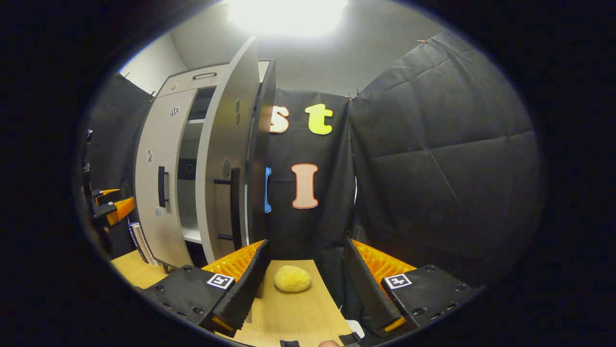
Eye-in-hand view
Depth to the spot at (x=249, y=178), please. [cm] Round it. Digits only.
36

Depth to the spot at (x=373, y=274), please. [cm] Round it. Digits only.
8

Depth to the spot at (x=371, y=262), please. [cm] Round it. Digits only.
10

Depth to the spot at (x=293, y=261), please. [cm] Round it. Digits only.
79

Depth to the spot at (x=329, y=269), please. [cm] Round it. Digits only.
87

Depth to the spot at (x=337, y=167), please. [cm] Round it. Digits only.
95

